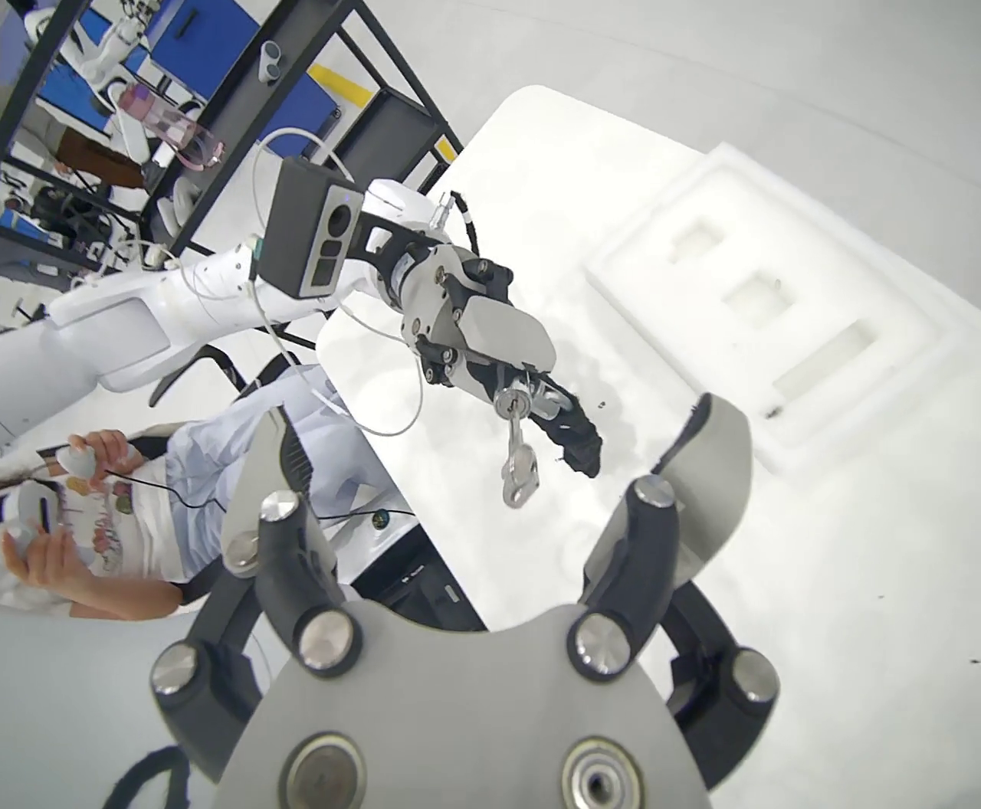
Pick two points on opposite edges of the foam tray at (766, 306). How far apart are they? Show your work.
Physical size ≈ 21.7 cm
Opposite edges: (689, 384), (852, 226)
Apparent size = √((852 - 689)² + (384 - 226)²) = 227 px
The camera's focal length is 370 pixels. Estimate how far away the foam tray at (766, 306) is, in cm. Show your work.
Distance from the camera = focal length × physical size / apparent size = 370 × 21.7 / 227 = 35.4 cm
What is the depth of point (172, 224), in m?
0.810
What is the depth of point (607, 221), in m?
0.469
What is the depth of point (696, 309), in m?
0.382
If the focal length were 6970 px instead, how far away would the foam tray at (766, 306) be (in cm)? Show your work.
Distance from the camera = focal length × physical size / apparent size = 6970 × 21.7 / 227 = 666.3 cm
